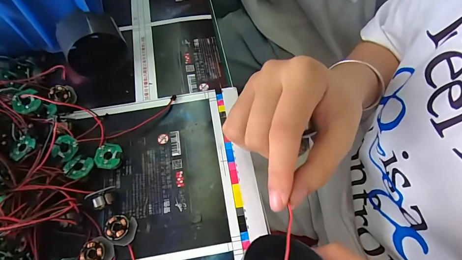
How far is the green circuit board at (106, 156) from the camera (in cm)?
21.9
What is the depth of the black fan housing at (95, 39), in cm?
25.6
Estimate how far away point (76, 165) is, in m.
0.211
